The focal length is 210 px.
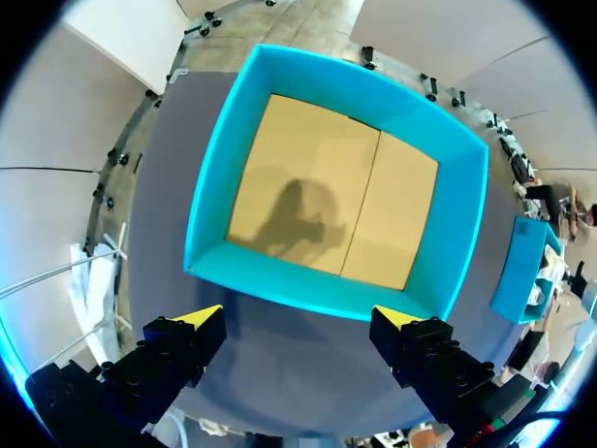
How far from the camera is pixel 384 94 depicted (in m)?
0.220

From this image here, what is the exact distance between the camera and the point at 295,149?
331 millimetres

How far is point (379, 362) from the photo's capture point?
0.388m

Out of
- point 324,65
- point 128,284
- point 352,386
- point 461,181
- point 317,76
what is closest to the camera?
point 324,65

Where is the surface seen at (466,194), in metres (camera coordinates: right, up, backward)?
(0.274, 0.051, -0.249)

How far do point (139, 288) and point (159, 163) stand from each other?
285 mm

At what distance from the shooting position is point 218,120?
0.194 m

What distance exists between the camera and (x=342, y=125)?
32.9 centimetres

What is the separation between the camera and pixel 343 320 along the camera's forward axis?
371mm

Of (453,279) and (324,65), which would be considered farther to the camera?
(453,279)

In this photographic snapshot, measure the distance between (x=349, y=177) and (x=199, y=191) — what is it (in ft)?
0.797

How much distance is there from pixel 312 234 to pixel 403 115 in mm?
247

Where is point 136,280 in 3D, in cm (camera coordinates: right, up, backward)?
(-37.4, -12.6, -34.9)

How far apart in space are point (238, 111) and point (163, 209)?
0.813ft

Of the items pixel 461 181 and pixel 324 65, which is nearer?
pixel 324 65

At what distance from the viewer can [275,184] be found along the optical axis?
1.103 feet

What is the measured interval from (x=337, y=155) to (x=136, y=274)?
49.3 cm

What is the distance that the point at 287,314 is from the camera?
36.5cm

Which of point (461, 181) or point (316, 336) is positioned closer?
point (461, 181)

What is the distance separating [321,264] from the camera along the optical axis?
35.4 centimetres

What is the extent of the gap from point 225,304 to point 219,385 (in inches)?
10.79

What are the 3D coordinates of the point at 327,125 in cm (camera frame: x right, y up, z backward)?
(5.0, 17.3, -32.8)

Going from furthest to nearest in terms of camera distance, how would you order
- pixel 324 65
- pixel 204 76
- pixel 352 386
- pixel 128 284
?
1. pixel 352 386
2. pixel 128 284
3. pixel 204 76
4. pixel 324 65
